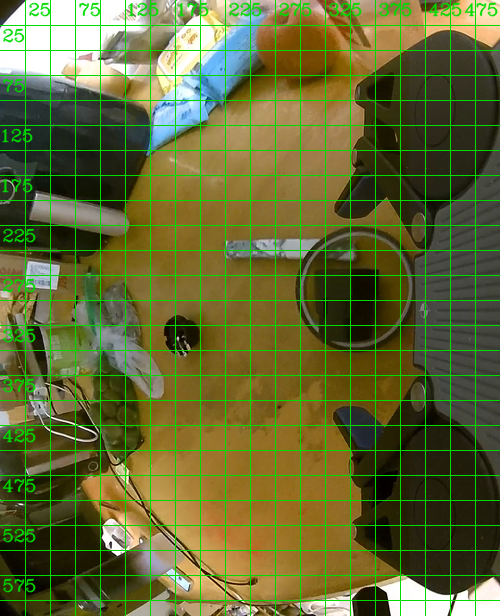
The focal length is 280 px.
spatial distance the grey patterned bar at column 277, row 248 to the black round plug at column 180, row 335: 5.1 inches.
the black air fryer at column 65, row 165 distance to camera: 9.9 inches.
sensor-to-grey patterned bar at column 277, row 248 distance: 9.0 inches.
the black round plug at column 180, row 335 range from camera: 11.0 inches.
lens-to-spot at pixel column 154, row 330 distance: 13.2 inches.
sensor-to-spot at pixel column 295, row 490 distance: 9.6 inches.
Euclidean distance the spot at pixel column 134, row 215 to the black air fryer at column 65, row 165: 5.0 inches.
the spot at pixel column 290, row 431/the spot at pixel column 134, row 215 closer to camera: The spot at pixel column 290, row 431.
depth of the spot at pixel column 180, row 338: 11.0 inches.
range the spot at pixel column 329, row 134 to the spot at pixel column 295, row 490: 12.8 inches.
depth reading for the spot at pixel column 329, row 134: 8.1 inches.
